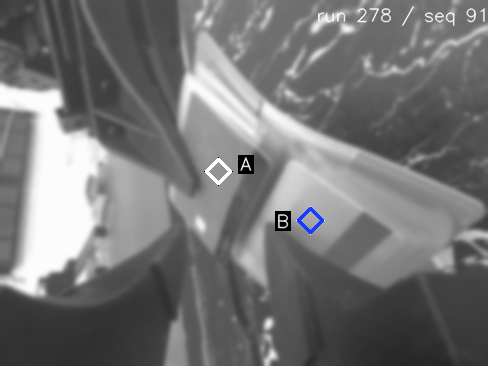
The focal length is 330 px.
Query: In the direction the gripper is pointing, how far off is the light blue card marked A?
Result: 1.0 inches
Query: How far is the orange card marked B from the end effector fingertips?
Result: 1.7 inches
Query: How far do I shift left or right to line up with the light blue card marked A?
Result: 0.1 inches right
